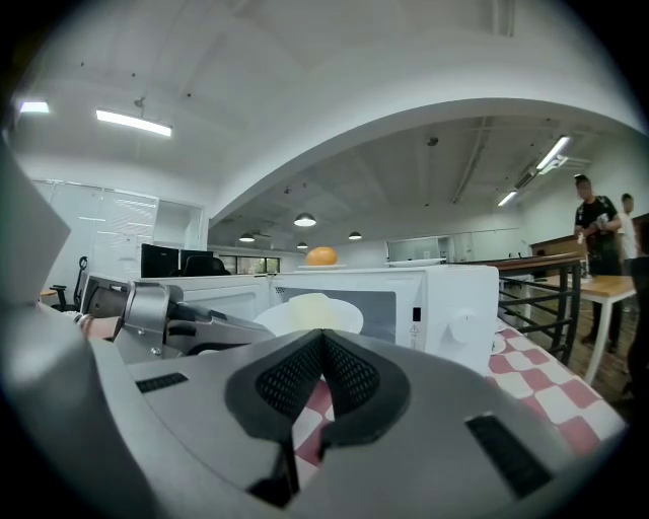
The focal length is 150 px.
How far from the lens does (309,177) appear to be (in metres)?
3.522

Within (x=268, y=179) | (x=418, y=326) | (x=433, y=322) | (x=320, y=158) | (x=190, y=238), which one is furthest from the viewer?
(x=190, y=238)

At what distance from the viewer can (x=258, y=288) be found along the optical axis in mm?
333

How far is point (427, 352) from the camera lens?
0.555 ft

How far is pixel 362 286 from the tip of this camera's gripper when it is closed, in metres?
0.164

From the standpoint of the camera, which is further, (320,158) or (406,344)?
(320,158)

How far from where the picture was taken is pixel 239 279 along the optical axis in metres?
0.298

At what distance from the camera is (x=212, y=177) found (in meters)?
2.609

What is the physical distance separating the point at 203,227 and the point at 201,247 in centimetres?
41.7

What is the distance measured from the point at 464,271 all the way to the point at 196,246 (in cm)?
372.4

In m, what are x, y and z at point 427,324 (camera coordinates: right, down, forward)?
(0.136, 0.088, 0.174)

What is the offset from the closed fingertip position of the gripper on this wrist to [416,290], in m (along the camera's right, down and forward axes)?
(0.144, -0.005, 0.104)

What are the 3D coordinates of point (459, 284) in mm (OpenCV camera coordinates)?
(169, 32, 155)

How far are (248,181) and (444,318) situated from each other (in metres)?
2.417

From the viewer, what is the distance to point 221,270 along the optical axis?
1.207m

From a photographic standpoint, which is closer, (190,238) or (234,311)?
(234,311)

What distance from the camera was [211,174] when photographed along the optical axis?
101.27 inches

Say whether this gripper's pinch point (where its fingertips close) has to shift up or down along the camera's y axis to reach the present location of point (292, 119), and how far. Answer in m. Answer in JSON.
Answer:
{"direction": "up", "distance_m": 1.799}

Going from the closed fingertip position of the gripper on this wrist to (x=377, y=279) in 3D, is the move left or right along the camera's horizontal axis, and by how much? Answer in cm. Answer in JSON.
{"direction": "right", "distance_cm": 9.2}

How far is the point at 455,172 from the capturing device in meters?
3.050

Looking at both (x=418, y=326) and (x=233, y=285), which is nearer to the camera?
(x=418, y=326)

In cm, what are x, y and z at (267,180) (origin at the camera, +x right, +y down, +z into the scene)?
(-73.8, -98.4, 173.2)

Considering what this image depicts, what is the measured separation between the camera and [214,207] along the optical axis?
8.624 ft

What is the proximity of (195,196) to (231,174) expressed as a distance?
3.197ft

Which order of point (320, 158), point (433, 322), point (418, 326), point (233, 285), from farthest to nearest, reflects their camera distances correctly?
1. point (320, 158)
2. point (233, 285)
3. point (418, 326)
4. point (433, 322)

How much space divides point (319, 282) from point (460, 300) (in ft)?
0.768

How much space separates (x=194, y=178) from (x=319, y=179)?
9.488 ft
